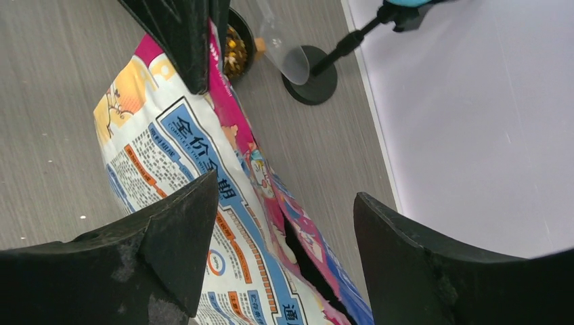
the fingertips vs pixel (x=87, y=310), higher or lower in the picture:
Higher.
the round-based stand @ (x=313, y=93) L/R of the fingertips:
Right.
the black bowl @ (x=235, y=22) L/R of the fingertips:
Left.
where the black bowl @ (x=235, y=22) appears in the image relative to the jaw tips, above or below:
Above.
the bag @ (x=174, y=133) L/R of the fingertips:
Left.
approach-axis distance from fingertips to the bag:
5.1 centimeters.
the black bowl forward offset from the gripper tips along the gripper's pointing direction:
37.1 centimeters.
